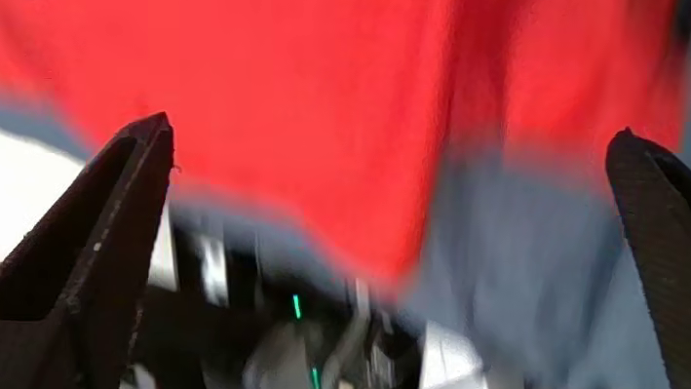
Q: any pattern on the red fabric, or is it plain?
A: It looks plain red with no visible print, just some darker folds.
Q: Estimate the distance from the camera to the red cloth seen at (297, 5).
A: It's about 17.3 cm away.
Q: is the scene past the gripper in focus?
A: No, everything beyond the fingers is very blurry.
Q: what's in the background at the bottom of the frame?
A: A dark, cluttered area with pale shapes and a couple of small green glowing streaks.
